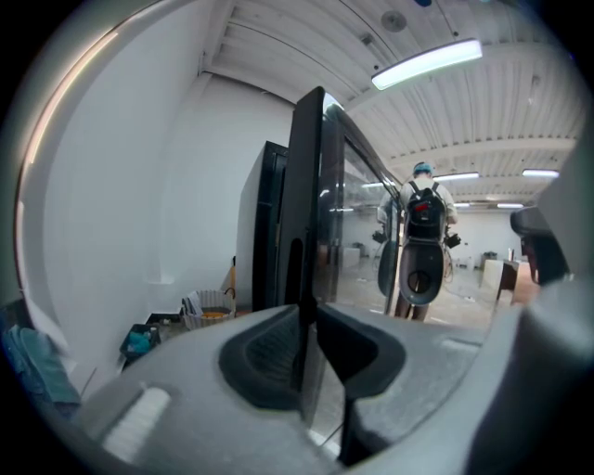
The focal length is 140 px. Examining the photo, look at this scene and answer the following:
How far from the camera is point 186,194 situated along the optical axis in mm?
1074

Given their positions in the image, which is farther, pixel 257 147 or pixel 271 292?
pixel 257 147

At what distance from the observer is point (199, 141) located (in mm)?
1067

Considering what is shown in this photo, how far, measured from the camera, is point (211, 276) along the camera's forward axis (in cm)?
124.8

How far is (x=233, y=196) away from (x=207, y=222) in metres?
0.370

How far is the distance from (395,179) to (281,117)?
138.87 inches

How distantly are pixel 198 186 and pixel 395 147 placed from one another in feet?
11.574

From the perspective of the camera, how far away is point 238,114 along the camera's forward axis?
4.064 feet

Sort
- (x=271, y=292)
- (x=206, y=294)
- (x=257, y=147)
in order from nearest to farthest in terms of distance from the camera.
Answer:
(x=271, y=292)
(x=206, y=294)
(x=257, y=147)

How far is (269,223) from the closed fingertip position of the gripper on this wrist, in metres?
0.134

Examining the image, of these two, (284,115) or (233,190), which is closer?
(233,190)

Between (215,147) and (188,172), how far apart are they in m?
0.378

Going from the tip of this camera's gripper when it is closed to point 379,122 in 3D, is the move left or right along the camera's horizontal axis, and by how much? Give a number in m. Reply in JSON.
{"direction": "right", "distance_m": 1.306}

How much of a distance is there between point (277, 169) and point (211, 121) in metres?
1.697

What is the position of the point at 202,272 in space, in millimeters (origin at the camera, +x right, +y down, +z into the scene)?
(-991, 367, 1203)

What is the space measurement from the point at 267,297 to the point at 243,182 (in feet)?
4.800

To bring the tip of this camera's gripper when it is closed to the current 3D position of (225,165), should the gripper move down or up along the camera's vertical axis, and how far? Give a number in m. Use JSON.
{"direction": "up", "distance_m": 0.777}

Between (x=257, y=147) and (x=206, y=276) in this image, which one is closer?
(x=206, y=276)

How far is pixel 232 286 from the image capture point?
1.306 m

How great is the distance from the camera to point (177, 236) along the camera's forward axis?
1060 mm

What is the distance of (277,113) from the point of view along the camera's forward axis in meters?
1.482

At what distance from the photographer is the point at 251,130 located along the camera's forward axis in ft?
4.409

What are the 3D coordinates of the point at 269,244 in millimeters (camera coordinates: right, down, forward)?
(-49, 14, 208)

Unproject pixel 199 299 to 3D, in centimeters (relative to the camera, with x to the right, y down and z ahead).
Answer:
(-81.5, 50.4, 90.5)

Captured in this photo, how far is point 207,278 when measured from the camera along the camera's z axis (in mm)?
1228

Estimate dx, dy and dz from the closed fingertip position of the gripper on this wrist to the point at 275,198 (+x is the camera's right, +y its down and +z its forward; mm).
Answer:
(-50, -110, 100)

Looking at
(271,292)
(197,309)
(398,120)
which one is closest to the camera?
(271,292)
